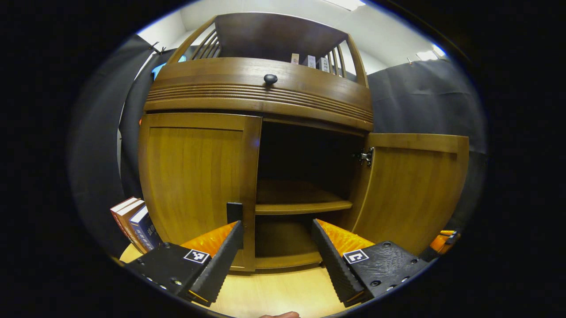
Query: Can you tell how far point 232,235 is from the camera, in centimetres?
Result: The distance from the camera to point 232,235 is 10.6 cm.
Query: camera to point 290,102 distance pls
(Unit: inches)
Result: The distance between the lens and point 290,102 is 7.1 in.
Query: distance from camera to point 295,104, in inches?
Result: The camera sees point 295,104 at a depth of 7.2 in.
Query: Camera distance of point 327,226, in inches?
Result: Along the camera's viewing axis, point 327,226 is 4.6 in out.
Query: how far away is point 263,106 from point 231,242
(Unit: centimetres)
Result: From point 231,242 to point 263,106 it is 17.9 cm.
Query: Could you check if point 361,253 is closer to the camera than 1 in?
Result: no
